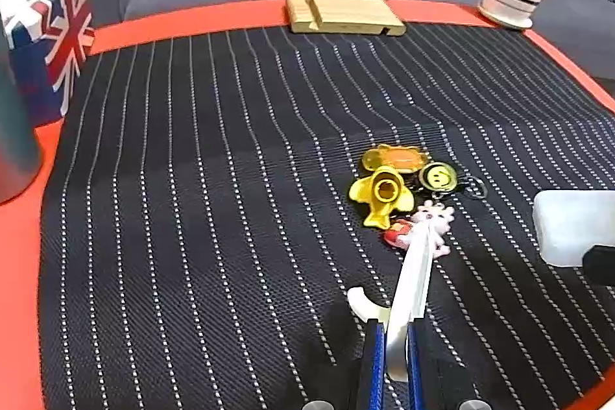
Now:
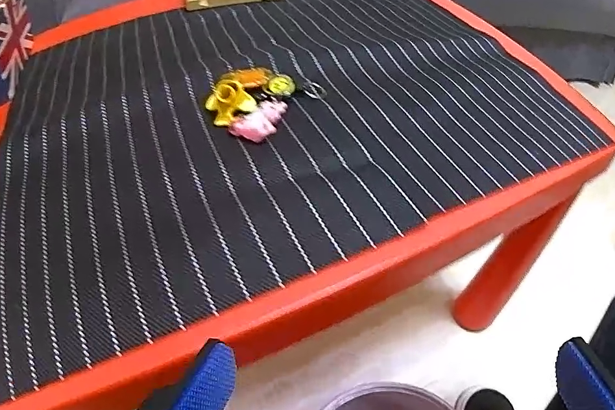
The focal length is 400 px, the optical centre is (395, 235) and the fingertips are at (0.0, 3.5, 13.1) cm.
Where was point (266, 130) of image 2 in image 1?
[437, 249]
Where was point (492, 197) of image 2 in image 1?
out of view
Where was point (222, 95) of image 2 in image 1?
[381, 192]
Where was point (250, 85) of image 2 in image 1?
[404, 172]
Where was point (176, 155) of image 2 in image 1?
[315, 260]
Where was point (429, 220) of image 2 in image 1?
[604, 376]
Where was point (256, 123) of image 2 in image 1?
[423, 236]
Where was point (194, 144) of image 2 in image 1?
[337, 247]
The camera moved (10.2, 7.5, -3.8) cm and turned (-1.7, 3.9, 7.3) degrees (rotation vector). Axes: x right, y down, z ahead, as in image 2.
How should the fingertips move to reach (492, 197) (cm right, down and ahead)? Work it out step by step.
Match in image 1: out of view, so can't triangulate
Depth ≈ 29.1 cm
Right of the camera = (x − centre x) × depth ÷ focal length = (492 − 395) × 29.1 ÷ 400 = 7.1 cm
Down from the camera = (y − centre y) × depth ÷ focal length = (197 − 235) × 29.1 ÷ 400 = -2.8 cm
Offset = (right, down, depth) − fingertips = (7.1, -2.8, 29.1) − (0.0, 3.5, 13.1) = (7.1, -6.3, 16.0) cm
Between the fingers? no
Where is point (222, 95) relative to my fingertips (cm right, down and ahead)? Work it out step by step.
Match in image 1: (381, 192)
Lens distortion: too large to triangulate
Depth ≈ 27.6 cm
Right of the camera ≈ -13.5 cm
Down from the camera ≈ -10.9 cm
Offset = (right, down, depth) − fingertips = (-13.5, -10.9, 27.6) − (0.0, 3.5, 13.1) = (-13.5, -14.4, 14.5) cm
Between the fingers? no
